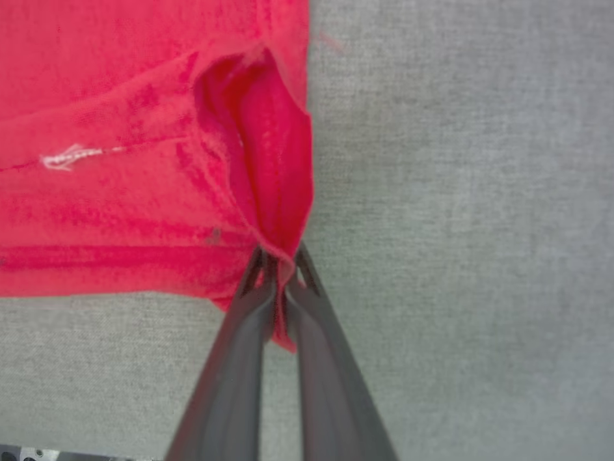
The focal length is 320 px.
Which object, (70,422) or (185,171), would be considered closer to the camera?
(185,171)

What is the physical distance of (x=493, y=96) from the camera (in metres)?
0.111

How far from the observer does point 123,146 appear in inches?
4.00

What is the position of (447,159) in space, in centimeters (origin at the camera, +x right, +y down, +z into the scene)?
(4.7, -2.4, 11.3)

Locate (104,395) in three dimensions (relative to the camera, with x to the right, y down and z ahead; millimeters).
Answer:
(-87, 71, 128)

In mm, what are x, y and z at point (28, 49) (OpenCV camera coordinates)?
(-93, -61, 94)

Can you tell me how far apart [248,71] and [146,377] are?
4.84 inches

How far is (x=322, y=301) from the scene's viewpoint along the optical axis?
0.079m

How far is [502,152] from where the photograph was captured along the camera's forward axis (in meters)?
0.114

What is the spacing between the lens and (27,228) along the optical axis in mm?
103

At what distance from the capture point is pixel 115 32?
0.316 feet

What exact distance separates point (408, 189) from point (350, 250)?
0.095ft

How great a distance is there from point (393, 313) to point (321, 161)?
2.45 inches

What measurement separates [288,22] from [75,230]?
0.330 ft

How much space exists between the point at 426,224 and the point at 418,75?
5.0 centimetres

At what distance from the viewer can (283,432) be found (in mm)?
135

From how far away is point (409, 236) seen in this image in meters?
0.117

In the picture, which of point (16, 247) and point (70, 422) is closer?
point (16, 247)

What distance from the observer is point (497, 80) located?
11.0 centimetres

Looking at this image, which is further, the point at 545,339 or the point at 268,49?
the point at 545,339

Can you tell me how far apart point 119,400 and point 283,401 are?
0.071 meters
